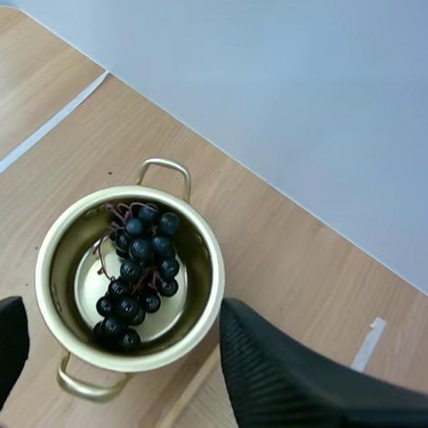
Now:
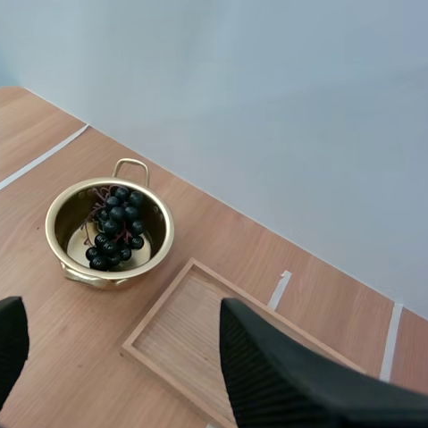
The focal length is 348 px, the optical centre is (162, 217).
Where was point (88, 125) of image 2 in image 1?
[109, 72]
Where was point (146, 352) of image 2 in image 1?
out of view
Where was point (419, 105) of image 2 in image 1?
out of view
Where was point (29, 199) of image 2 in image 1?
[26, 200]
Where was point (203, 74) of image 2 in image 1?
[297, 18]
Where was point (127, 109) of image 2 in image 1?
[161, 58]
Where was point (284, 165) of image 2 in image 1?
[416, 184]
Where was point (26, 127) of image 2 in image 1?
[21, 78]
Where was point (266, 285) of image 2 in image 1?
[348, 342]
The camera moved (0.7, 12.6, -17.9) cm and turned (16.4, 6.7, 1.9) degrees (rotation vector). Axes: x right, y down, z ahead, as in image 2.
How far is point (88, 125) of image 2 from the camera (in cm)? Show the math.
Same point in image 1: (109, 72)
Lens distortion: small
Corrected for the turn = (109, 72) rotated by (-16.4, -6.7, -1.9) degrees = (69, 179)
Parallax in y = 179 - 125 = 54 px
Pixels from centre = 179 - 217 = -38 px
Depth = (focal length · move down - pixels from centre · move ahead) / parallax = (348 · 12.6 - (-38) · (-17.9)) / 54 = (4384.8 - 680.2) / 54 = 3704.6 / 54 = 68.6 cm
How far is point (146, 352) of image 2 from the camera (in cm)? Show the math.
Same point in image 1: out of view, so can't triangulate
Depth by eye ≈ 41.6 cm
